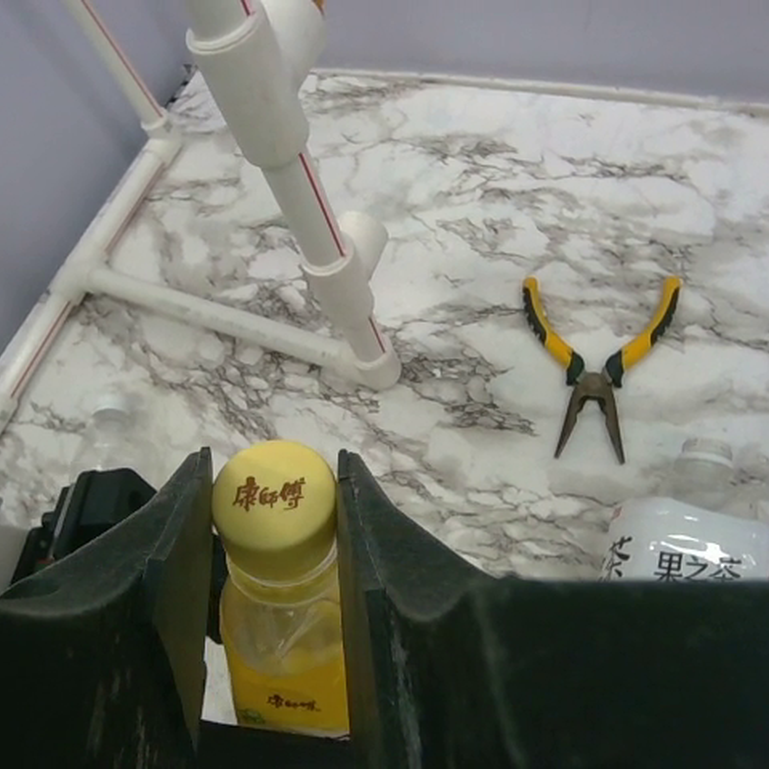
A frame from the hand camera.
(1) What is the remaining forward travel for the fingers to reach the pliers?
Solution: 21.1 centimetres along the approach axis.
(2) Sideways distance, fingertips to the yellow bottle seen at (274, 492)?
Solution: I'd say 0.1 centimetres to the left.
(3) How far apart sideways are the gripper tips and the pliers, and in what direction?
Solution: It's 21.6 centimetres to the right.
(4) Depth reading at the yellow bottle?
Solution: Depth: 13.6 centimetres.
